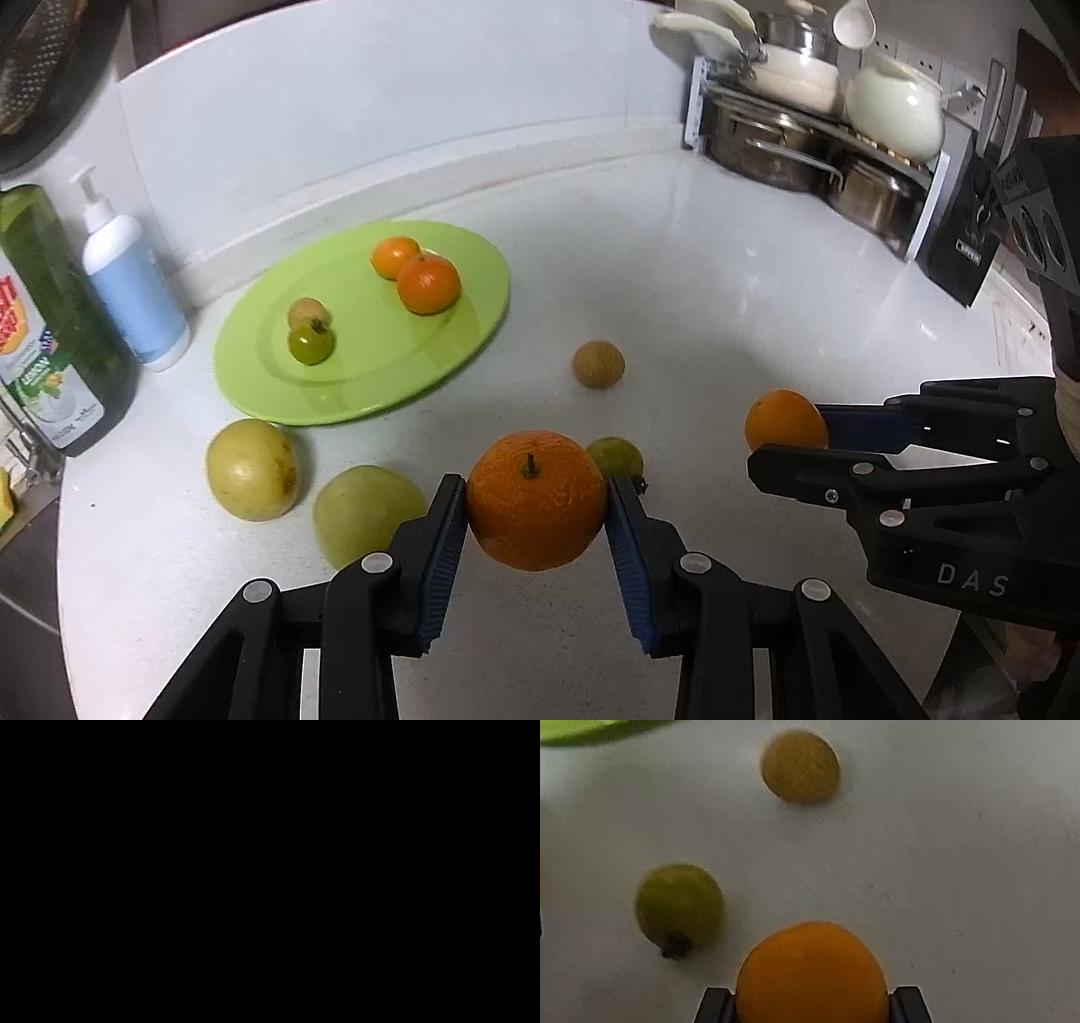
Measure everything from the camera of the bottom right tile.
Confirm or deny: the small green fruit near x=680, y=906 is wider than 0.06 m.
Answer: No.
